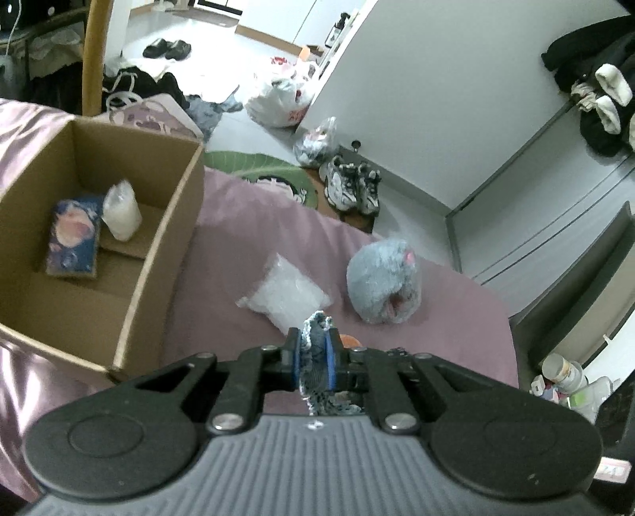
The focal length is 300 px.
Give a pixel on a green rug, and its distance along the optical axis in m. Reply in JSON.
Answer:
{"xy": [261, 167], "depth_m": 1.029}

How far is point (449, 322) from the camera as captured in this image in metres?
0.37

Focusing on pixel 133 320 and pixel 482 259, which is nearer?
pixel 133 320

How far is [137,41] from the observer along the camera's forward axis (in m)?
1.15

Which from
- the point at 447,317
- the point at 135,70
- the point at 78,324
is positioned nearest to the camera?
the point at 78,324

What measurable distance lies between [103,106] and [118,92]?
0.08 meters

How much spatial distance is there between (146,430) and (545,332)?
0.70 metres

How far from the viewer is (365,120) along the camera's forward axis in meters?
1.13

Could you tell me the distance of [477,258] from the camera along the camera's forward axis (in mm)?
1176

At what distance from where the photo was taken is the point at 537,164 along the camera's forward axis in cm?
93.8

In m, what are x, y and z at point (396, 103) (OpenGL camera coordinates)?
(0.333, 0.657, -1.038)

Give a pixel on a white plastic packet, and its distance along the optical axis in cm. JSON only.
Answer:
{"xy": [285, 298], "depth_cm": 27.6}

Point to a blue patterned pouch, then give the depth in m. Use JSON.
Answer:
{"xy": [73, 234], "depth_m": 0.191}

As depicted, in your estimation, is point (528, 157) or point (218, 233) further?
point (528, 157)

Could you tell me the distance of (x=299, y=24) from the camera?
1.62 m

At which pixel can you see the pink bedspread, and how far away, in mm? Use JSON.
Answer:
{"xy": [253, 226], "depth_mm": 315}

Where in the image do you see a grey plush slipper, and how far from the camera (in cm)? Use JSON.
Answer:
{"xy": [383, 286], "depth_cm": 28.3}

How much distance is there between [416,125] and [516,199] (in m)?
0.54

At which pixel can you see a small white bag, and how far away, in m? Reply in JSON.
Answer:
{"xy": [120, 212], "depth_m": 0.211}

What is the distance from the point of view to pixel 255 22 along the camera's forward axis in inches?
63.88

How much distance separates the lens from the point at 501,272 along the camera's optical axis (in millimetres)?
1018

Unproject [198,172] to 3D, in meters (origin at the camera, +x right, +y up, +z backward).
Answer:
(-0.094, 0.075, -0.217)

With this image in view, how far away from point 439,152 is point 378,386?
134.9 cm
